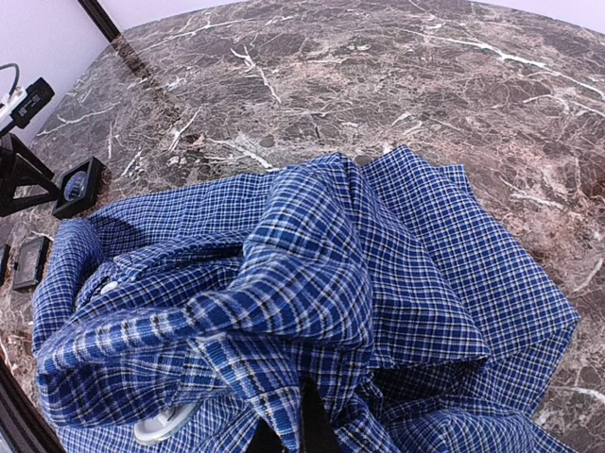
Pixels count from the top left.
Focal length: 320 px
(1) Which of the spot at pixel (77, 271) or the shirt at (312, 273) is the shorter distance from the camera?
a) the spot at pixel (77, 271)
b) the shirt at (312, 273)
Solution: b
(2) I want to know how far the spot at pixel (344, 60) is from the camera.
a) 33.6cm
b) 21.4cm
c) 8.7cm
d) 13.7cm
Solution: a
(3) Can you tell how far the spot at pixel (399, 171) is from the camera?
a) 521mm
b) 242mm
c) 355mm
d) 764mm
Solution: b
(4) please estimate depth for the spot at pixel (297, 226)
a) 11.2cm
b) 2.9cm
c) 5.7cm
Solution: a
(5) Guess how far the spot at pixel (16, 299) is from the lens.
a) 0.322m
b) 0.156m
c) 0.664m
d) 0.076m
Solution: a
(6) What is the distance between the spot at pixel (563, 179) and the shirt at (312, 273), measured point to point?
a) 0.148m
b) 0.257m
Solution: b
